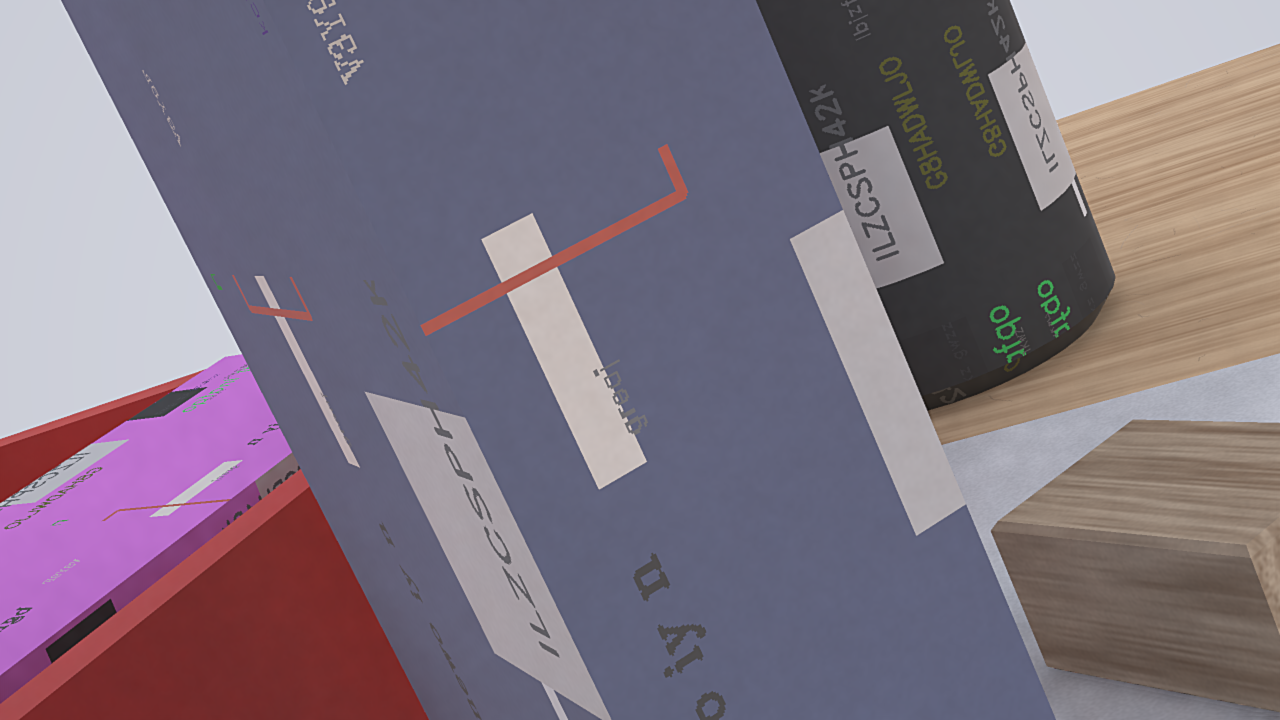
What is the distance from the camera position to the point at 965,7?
40.6 centimetres

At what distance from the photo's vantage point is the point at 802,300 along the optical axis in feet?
0.52

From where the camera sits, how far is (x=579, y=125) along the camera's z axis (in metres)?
0.15

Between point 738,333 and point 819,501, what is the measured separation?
0.056 ft

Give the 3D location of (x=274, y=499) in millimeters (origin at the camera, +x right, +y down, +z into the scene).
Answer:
(-58, 22, 282)

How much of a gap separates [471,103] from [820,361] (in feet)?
0.13

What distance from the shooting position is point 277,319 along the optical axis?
7.73 inches

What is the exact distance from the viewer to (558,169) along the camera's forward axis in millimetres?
148

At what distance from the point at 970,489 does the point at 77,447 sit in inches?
9.37

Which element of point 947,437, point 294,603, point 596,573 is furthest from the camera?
point 947,437

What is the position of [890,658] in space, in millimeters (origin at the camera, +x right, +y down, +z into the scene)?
(23, 27, 163)

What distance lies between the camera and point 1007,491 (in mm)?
361

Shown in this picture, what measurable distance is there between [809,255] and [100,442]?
0.797 feet

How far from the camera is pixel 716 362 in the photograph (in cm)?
15.5

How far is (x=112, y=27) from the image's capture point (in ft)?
0.65

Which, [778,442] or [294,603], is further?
[294,603]

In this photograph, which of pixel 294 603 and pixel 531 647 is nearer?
pixel 531 647

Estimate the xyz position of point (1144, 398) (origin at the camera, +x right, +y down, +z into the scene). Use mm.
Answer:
(106, 8, 376)

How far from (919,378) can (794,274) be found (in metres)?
0.27

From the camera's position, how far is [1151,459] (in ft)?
0.90

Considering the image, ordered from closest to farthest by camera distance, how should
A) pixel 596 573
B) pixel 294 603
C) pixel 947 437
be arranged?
pixel 596 573 < pixel 294 603 < pixel 947 437
